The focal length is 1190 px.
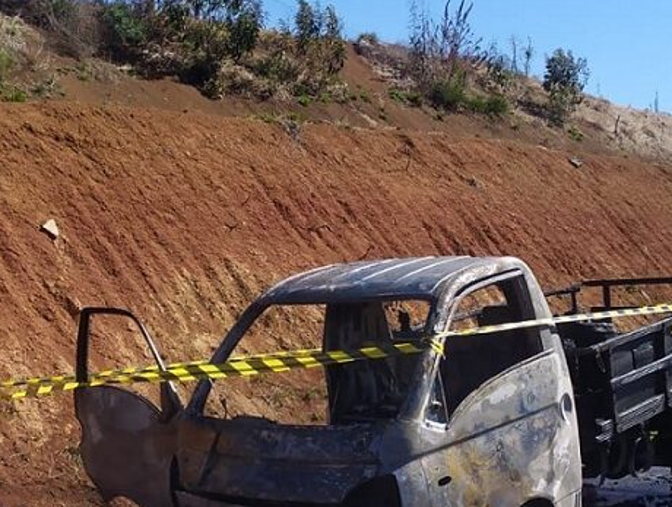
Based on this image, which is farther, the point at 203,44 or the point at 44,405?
the point at 203,44

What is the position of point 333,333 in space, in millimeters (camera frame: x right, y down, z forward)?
(-15, 522, 7708)

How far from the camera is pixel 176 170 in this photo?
45.9 feet

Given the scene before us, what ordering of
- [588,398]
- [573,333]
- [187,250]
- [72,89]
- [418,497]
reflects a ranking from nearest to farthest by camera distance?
[418,497] < [588,398] < [573,333] < [187,250] < [72,89]

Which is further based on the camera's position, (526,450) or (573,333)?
(573,333)

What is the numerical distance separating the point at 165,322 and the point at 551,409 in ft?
17.2

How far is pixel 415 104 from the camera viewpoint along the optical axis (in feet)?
74.8

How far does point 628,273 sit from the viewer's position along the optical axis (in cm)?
2031

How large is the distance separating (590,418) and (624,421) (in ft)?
0.95

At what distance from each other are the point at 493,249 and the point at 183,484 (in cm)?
1156

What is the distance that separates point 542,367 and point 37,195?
6493 mm

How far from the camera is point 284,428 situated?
6479 millimetres

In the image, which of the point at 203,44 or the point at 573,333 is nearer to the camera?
the point at 573,333

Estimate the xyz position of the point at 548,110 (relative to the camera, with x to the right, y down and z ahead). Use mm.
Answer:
(4948, -3333, 27916)

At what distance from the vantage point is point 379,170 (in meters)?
17.5

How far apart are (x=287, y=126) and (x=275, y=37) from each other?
4950 millimetres

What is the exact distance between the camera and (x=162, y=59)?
17.6 metres

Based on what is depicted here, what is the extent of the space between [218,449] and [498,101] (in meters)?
19.0

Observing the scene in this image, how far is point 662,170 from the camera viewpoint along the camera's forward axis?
26.4 m

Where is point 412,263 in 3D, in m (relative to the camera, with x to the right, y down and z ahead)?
(0.50, 0.07, 7.72)

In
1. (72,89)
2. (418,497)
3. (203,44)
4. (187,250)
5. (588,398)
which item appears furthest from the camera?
(203,44)

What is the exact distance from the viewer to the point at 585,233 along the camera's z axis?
2048 cm

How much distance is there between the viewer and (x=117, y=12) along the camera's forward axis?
58.3 feet
